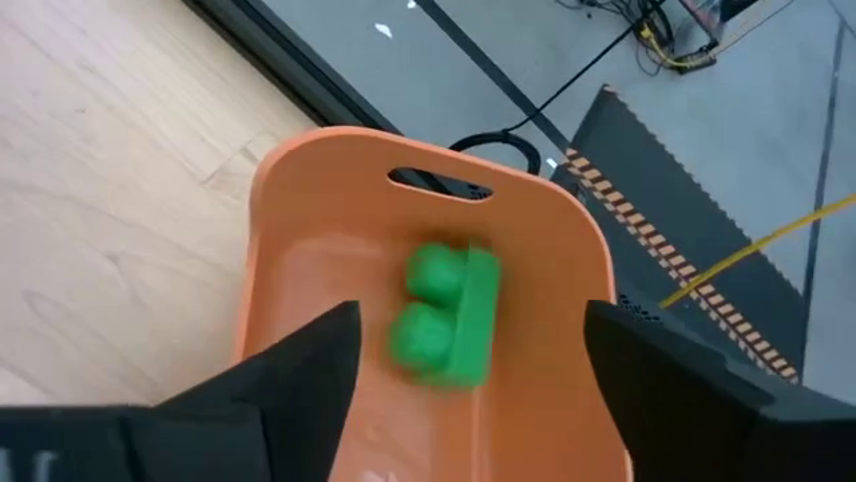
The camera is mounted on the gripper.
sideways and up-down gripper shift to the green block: 6 mm to the left and 47 mm down.
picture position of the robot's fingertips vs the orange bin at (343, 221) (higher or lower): Lower.
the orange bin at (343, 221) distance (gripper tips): 106 mm.
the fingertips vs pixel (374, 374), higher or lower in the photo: Higher.
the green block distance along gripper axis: 62 mm.
